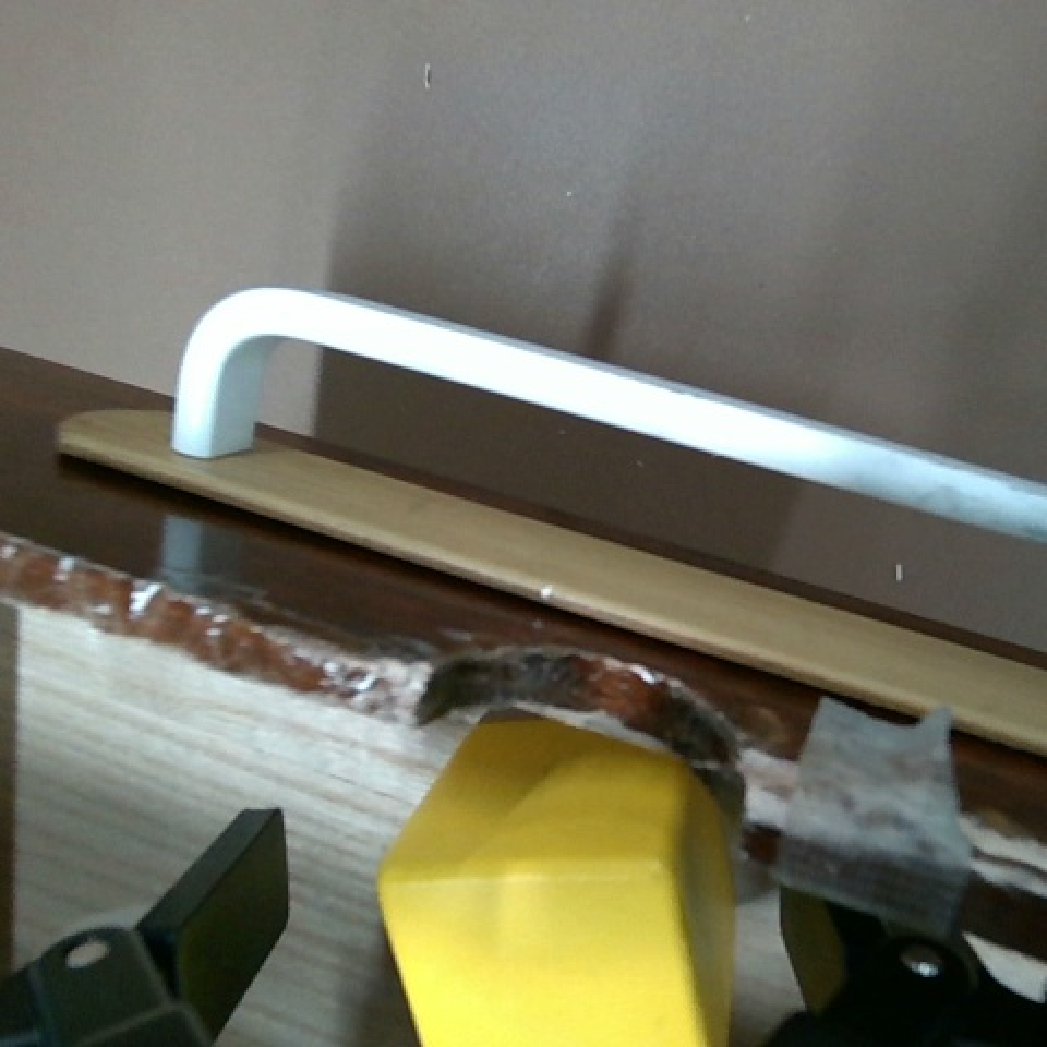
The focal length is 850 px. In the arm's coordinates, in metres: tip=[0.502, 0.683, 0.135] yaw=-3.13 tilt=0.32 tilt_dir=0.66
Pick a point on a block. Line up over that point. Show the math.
Block: pixel (563, 895)
Spot straight below the gripper: (543, 834)
Gap right in the picture ≈ 0.013 m
Gap up in the picture ≈ 0.014 m, after correcting for the viewing angle (in raw pixels, the point is below the landing spot)
Picture right, in the arm's axes = (cos(yaw), sin(yaw)) = (cos(-3.13), sin(-3.13)) = (-1.000, -0.012)
Picture up, in the arm's axes = (-sin(yaw), cos(yaw)) = (0.012, -1.000)
Move = gap right × picture right + gap up × picture up = 0.013 × (-1.000, -0.012) + 0.014 × (0.012, -1.000) = (-0.013, -0.014) m
Target = tip + move = (0.502, 0.683) + (-0.013, -0.014) = (0.489, 0.669) m
Length of the move = √((-0.013)² + (-0.014)²) = 0.019 m
Lined up before the move (within 0.02 m)? 0.019 < 0.02, so yes
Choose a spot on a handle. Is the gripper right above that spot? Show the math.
Handle: pixel (725, 435)
Spot straight below the gripper: (543, 834)
Gap right in the picture ≈ 0.033 m
Gap up in the picture ≈ 0.082 m
Picture right, in the arm's axes = (cos(yaw), sin(yaw)) = (cos(-3.13), sin(-3.13)) = (-1.000, -0.012)
Picture up, in the arm's axes = (-sin(yaw), cos(yaw)) = (0.012, -1.000)
Move = gap right × picture right + gap up × picture up = 0.033 × (-1.000, -0.012) + 0.082 × (0.012, -1.000) = (-0.032, -0.082) m
Target = tip + move = (0.502, 0.683) + (-0.032, -0.082) = (0.470, 0.601) m
Length of the move = √((-0.032)² + (-0.082)²) = 0.088 m
Lined up (within 0.02 m)? 0.088 ≥ 0.02, so no
